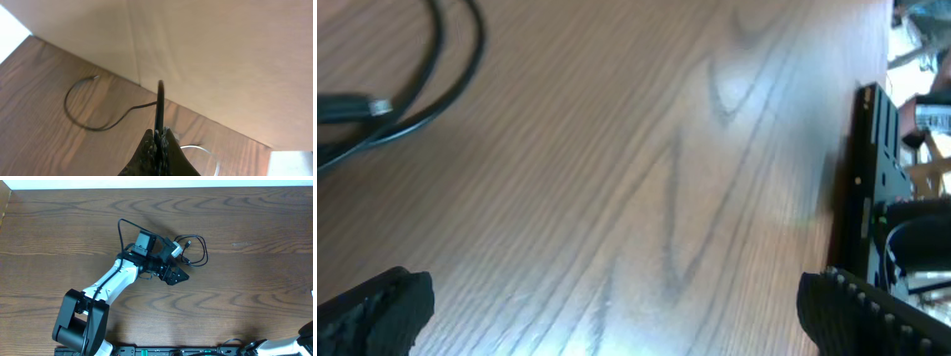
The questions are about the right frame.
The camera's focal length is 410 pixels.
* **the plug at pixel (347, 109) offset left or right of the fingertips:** 110 millimeters to the left
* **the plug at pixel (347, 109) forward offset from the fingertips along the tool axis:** 85 millimeters
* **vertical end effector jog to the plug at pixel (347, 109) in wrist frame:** 14 millimeters up
